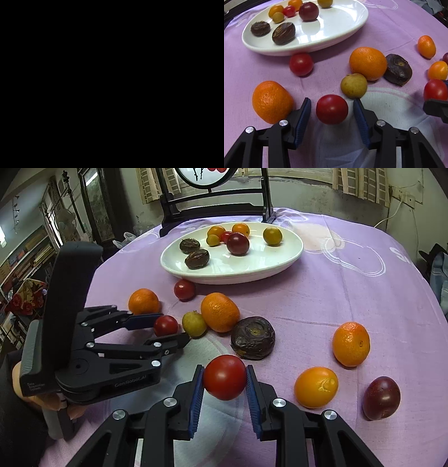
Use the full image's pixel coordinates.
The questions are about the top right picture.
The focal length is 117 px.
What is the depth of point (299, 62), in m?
0.134
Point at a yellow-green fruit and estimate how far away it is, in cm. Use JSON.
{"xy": [353, 85], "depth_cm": 11.5}
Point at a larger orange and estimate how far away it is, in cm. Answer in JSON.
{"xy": [368, 63], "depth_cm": 11.9}
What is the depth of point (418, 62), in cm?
16.1
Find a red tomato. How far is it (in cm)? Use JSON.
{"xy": [332, 109], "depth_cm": 10.0}
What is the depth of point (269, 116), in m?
0.086
